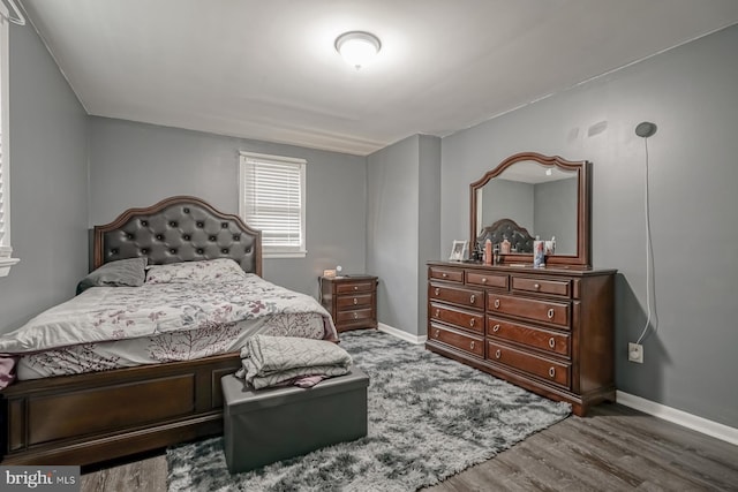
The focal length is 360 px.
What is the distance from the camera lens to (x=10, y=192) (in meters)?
1.81

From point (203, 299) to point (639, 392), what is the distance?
9.50 ft

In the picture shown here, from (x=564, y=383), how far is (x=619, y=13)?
85.9 inches

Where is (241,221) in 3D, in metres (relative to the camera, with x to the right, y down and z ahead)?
(-1.44, -0.27, 4.09)

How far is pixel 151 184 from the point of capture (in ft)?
12.2

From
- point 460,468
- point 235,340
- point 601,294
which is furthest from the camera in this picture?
point 601,294

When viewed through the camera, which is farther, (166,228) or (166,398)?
(166,228)

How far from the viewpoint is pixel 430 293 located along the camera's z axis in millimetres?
3613

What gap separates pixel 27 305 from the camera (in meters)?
2.03

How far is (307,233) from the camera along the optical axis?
4.52 meters

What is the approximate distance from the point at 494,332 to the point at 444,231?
1.43 m

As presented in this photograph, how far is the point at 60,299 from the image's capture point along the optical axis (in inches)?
104

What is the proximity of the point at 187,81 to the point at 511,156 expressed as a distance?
275cm

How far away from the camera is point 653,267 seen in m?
2.33

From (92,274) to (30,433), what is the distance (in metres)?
1.72

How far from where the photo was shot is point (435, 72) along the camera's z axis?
8.36ft

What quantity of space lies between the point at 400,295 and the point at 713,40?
3.22m

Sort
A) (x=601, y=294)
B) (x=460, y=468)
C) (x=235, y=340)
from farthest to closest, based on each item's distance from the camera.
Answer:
1. (x=601, y=294)
2. (x=235, y=340)
3. (x=460, y=468)

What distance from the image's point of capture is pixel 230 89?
2871mm

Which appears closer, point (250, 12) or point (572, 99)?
point (250, 12)

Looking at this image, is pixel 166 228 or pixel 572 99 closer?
pixel 572 99

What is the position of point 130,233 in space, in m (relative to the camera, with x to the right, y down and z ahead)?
(-2.36, -0.13, 3.58)

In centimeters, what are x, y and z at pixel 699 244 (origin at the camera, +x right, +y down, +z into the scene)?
(195, -1, 213)
